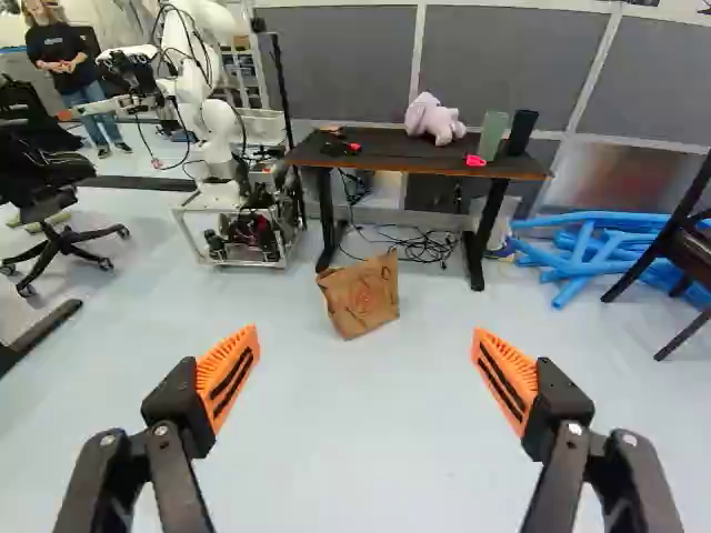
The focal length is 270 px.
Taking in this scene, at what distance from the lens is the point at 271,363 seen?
1113 mm

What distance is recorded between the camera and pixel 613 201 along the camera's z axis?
1.664m

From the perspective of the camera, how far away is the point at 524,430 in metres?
0.120

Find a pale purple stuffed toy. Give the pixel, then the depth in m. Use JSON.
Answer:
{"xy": [434, 119], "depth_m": 1.261}

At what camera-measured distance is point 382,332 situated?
123.9 centimetres

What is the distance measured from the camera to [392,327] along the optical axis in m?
1.265

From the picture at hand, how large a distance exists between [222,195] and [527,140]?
1.381 meters

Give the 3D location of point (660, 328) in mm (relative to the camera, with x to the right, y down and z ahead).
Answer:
(1453, 247, 1273)

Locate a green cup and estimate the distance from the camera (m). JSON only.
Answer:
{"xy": [492, 136], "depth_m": 1.038}

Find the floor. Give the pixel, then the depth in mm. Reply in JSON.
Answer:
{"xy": [334, 445], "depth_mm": 885}

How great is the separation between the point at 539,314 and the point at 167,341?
1.784 meters

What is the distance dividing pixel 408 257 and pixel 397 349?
687 millimetres

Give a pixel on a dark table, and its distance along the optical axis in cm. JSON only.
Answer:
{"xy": [378, 154], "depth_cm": 117.1}

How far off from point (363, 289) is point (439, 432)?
604 mm

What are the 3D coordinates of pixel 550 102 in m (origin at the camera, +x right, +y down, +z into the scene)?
(0.976, -0.934, 1.385)

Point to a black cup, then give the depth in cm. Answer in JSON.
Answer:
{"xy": [520, 131], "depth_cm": 110.0}

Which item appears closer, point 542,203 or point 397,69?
point 397,69

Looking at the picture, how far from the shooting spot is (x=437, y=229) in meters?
1.922

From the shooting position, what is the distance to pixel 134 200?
2270 mm

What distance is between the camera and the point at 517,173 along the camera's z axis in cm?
102.4

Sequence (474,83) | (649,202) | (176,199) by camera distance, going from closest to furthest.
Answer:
(474,83), (649,202), (176,199)

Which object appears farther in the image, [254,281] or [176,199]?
[176,199]

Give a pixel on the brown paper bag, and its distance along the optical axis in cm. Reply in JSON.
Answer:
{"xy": [362, 299], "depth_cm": 117.0}
